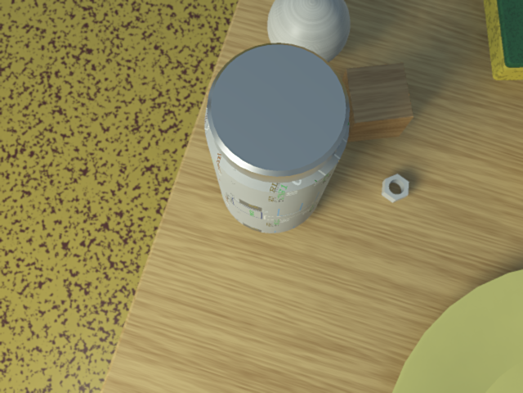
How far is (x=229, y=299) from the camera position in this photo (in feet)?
1.18

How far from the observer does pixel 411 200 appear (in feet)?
1.23

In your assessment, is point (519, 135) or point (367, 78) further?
point (519, 135)

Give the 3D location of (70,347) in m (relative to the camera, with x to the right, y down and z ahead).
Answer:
(-0.433, 0.342, 1.229)

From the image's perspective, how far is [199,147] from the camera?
0.38 metres

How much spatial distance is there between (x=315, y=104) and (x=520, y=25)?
221 millimetres

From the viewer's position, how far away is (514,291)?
1.129 feet

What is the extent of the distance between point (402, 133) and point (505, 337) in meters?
0.15

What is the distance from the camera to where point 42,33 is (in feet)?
4.62

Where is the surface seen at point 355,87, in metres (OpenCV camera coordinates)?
(0.061, -0.071, 0.352)

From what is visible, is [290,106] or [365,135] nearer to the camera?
[290,106]

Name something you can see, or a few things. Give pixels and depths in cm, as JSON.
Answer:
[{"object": "jar", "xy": [275, 133], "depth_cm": 23.6}, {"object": "ball", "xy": [310, 24], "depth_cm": 34.6}]

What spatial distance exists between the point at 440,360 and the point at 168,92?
115.3 centimetres

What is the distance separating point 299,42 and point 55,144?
44.23 inches

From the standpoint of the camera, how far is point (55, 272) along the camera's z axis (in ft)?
4.16

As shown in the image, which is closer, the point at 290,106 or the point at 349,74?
the point at 290,106

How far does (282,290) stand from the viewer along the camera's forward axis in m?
0.36

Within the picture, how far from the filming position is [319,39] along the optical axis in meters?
0.35
